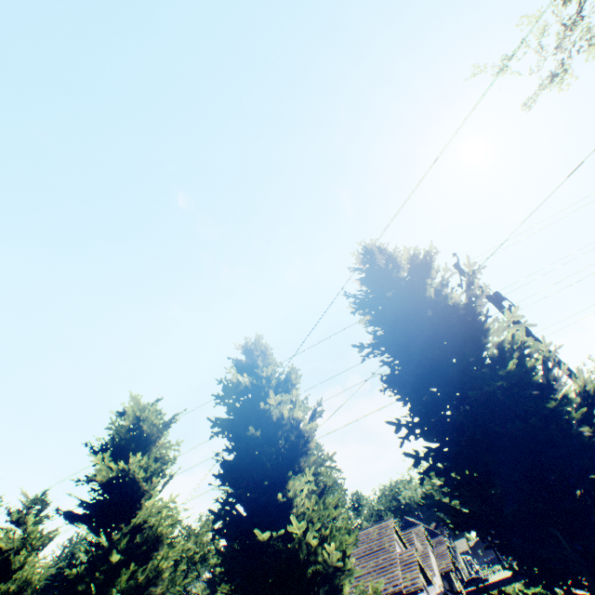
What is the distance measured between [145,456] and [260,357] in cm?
517

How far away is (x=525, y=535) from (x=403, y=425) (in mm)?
2712

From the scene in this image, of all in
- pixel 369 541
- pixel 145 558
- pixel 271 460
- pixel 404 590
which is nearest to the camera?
pixel 271 460

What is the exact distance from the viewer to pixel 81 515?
8.95 m

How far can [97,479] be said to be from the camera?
30.3 feet

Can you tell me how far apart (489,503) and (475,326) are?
369 cm

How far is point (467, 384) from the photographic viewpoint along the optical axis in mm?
7195

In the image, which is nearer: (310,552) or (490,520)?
(490,520)

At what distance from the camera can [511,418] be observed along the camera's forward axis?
6199mm

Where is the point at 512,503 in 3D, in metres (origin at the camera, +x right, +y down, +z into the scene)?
(3.56, 3.41, 4.92)

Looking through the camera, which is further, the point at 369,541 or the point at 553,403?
the point at 369,541

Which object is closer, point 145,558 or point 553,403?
point 553,403

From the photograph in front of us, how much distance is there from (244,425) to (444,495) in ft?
17.0

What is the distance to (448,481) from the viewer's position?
20.4 feet

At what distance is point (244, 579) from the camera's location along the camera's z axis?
5898mm

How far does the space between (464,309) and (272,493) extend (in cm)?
665

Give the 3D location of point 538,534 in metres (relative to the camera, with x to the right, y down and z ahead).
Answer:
(4.14, 4.06, 5.11)

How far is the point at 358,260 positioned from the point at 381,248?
0.92 meters

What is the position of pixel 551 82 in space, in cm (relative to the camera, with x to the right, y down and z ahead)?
(1333, -1128, 1559)

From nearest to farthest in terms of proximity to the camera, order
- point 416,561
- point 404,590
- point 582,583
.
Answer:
point 582,583
point 404,590
point 416,561

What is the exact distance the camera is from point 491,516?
18.3ft

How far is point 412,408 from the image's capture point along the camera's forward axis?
6.65m

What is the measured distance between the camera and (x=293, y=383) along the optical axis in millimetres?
9891
